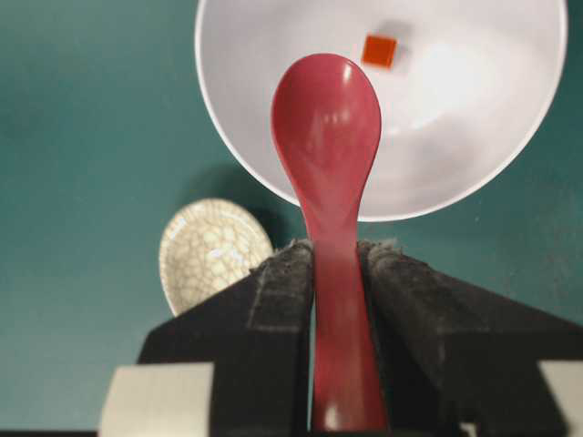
[request] What's the depth of the block at 380,50 in this frame? Roughly is fine.
[reply] approx. 29 cm
